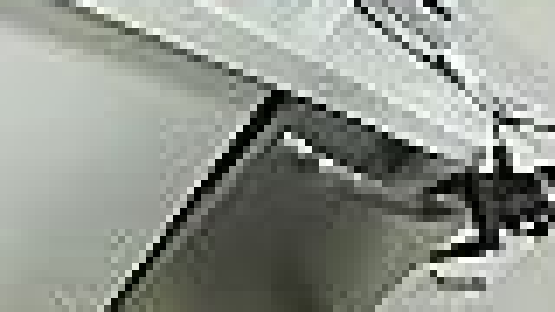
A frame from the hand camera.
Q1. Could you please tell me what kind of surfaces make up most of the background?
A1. Smooth, pale panels.

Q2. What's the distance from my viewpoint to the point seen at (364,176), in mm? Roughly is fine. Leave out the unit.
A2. 808

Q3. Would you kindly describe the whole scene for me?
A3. This is a blurry, tilted view of pale, flat panels, with a dark line running diagonally beside a greyer panel. A dark mechanical-looking part comes in from the right, with thin dark lines that may be cables above it. A slim, silvery, slightly curved shape lies across the grey area.

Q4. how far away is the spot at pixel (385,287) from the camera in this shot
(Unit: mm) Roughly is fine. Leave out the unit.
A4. 1174

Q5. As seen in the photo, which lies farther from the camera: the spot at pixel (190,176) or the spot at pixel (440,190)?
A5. spot at pixel (440,190)

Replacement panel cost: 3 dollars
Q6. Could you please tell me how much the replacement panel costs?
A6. The replacement panel costs 3 dollars.

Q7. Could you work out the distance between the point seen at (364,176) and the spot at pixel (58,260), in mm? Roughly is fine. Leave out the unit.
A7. 385

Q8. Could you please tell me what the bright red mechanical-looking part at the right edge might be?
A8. That part is actually black, possibly a gripper.

